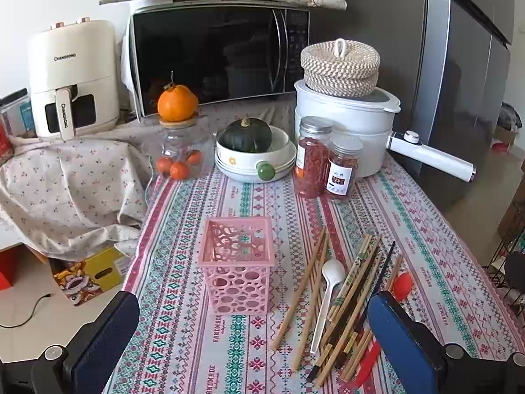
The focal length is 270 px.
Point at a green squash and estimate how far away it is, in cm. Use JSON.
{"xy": [249, 136], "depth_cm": 51.8}
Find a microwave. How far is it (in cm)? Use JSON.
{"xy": [227, 49], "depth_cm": 55.7}
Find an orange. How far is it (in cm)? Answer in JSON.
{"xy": [180, 170], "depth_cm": 55.2}
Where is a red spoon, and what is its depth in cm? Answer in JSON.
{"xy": [403, 285], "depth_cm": 34.1}
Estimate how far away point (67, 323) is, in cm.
59.3
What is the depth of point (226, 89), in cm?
62.1
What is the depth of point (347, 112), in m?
0.465
